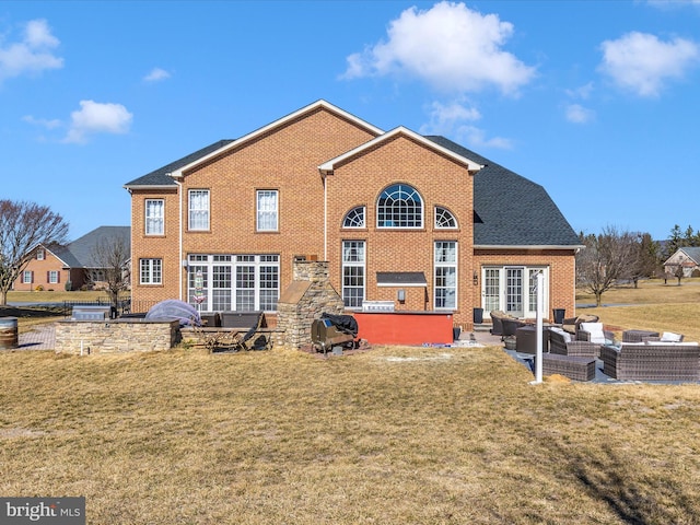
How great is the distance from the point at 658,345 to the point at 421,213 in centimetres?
1205

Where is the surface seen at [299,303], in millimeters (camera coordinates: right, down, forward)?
(-1776, 1433, 17844)

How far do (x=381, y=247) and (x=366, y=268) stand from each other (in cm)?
113

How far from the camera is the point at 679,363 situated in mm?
12453

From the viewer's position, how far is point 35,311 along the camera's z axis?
3703cm

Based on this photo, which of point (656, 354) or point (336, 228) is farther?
point (336, 228)

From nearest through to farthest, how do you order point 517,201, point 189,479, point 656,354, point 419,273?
point 189,479 < point 656,354 < point 419,273 < point 517,201

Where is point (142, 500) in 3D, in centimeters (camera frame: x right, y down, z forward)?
(-259, 297, 638)

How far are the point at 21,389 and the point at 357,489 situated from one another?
10.4 metres

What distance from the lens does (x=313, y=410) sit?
1054cm

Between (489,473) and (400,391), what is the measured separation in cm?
503

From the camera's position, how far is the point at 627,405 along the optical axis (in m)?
10.5

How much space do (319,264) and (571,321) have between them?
12.4m

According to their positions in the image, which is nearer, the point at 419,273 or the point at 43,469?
the point at 43,469

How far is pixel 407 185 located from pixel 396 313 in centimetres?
665

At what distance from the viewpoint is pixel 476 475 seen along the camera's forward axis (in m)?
7.05

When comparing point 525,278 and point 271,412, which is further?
point 525,278

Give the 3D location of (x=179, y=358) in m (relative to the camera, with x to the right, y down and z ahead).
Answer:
(-5.50, 3.10, 16.53)

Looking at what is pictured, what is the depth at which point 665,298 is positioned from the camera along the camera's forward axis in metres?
50.5

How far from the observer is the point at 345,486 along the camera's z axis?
6.71m

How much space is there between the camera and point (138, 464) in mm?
7629

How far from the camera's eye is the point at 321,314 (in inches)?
741

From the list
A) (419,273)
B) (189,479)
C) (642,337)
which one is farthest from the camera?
(419,273)
